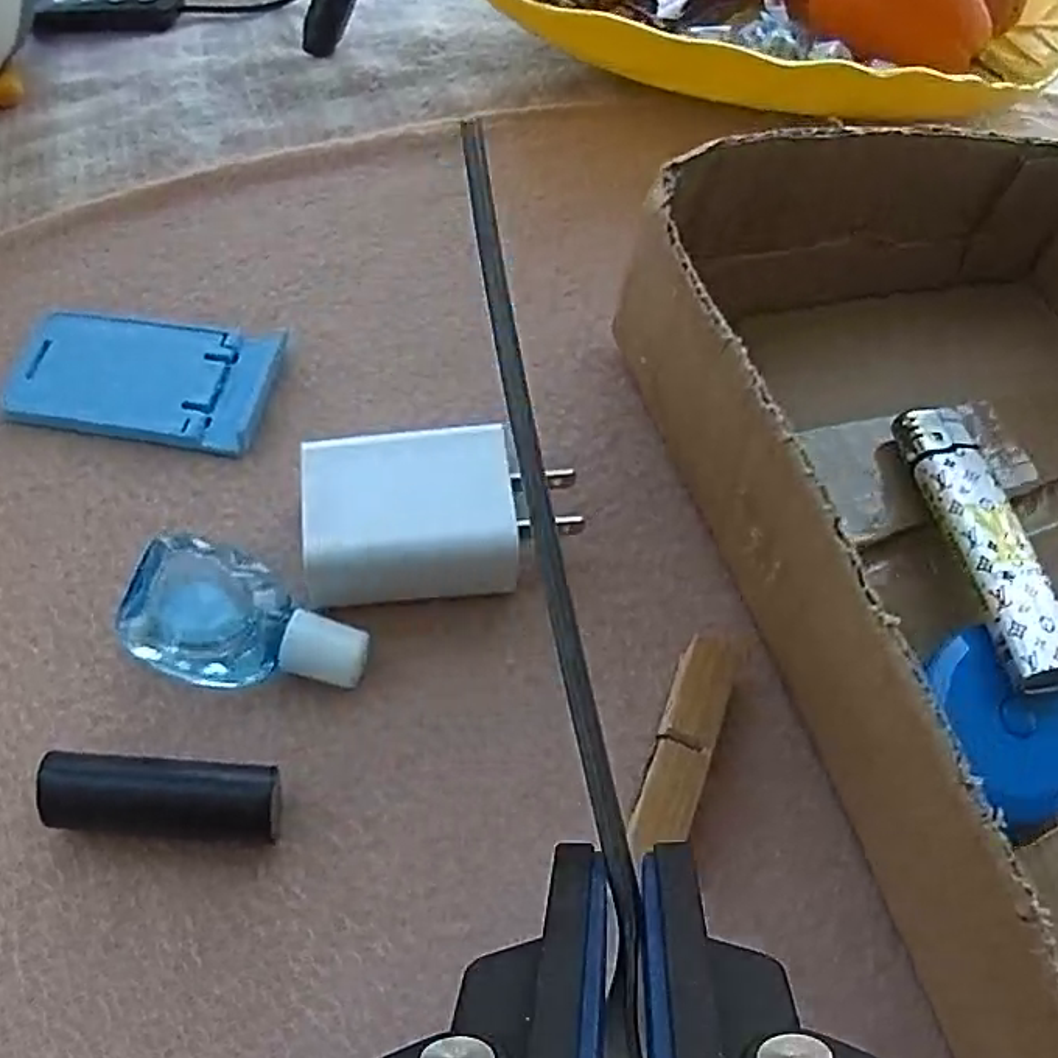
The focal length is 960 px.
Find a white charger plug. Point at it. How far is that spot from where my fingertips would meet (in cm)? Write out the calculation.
Where the fingertips would meet: at (621, 873), depth ≈ 13.1 cm
White charger plug: at (403, 512), depth ≈ 19.6 cm
Forward = object depth − fingertip depth = 19.6 − 13.1 = 6.5 cm
Right of the fingertips ≈ -4.6 cm
Down from the fingertips ≈ -5.8 cm
Distance = √(forward² + right² + down²) = √(6.5² + (-4.6)² + (-5.8)²) = 9.9 cm
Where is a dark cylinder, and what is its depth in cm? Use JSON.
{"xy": [83, 794], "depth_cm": 16.6}
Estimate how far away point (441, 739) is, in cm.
19.9
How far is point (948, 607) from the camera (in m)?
0.23
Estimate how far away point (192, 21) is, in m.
0.30
